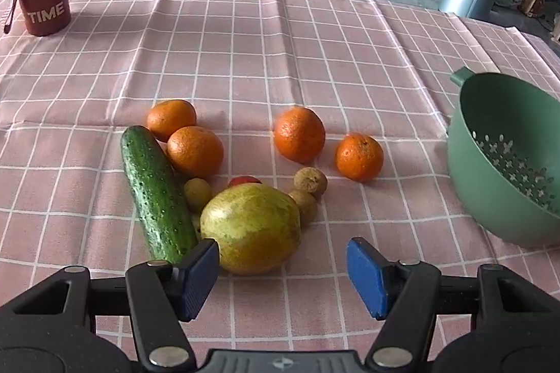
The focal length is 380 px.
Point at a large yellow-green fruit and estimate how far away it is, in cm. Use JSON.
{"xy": [253, 221], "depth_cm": 23.2}
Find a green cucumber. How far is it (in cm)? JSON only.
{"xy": [171, 235], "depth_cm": 24.0}
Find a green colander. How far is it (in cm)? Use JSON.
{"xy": [530, 172], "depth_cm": 38.0}
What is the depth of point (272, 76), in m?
0.423
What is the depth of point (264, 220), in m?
0.233
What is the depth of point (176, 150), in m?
0.291
